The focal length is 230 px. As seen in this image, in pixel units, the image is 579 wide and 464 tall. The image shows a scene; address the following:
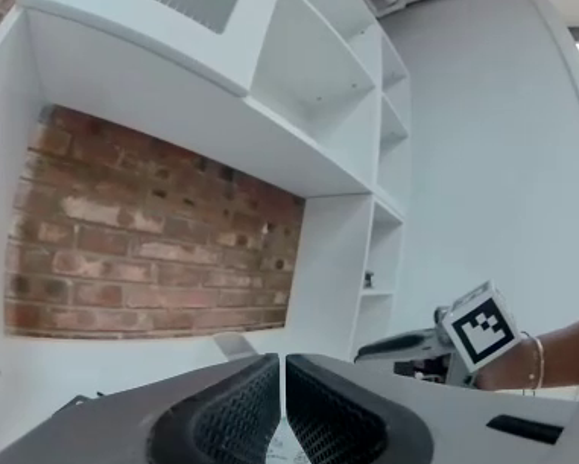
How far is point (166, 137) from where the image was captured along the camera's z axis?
41.7 cm

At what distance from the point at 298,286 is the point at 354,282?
185mm

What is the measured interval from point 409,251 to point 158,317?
0.81 m

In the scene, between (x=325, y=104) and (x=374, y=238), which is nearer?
(x=325, y=104)

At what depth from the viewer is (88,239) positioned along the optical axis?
0.38m

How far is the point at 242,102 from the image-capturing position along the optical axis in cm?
29.0

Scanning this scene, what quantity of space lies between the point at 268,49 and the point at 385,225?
2.184ft

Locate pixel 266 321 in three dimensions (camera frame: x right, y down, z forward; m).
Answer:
(-0.077, 0.310, 0.756)

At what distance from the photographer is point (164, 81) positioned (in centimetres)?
24.9

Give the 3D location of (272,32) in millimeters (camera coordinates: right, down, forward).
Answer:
(-35, -481, 457)

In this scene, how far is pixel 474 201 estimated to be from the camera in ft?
2.32

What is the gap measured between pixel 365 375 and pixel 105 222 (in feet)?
1.77

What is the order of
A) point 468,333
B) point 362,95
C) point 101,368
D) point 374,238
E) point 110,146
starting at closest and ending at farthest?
point 468,333 < point 101,368 < point 110,146 < point 362,95 < point 374,238

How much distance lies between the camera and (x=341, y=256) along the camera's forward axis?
60.2cm

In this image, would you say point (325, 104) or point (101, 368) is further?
point (325, 104)

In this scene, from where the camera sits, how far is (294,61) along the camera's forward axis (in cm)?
54.9

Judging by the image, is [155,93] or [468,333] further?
[155,93]

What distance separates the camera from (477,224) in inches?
27.24

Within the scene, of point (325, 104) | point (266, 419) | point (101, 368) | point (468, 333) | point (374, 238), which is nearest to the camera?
point (266, 419)

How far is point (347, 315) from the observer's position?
0.56 meters

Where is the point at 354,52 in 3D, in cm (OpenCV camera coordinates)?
(22.8, -61.7, 67.0)

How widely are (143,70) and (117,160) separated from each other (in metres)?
0.27

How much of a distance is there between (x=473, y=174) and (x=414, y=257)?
39.3 cm
